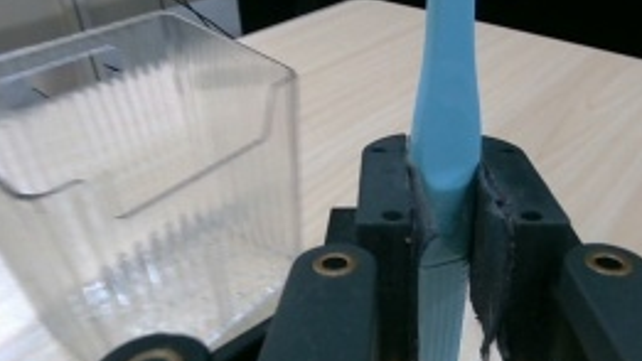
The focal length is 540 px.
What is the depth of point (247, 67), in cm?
23.4
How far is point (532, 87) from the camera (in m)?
0.449
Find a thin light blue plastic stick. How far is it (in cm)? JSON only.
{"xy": [443, 131], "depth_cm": 8.9}
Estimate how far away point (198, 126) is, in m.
0.273
